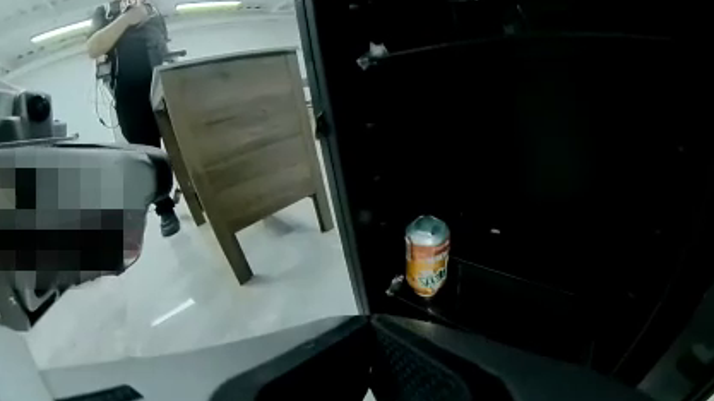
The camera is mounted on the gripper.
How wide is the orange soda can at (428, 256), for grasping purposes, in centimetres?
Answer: 6.5 cm.
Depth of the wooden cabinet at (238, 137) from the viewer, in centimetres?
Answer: 81.5 cm.
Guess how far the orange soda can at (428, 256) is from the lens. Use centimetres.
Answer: 36.9 cm.
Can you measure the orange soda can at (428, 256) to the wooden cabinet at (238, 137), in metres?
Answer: 0.755 m.
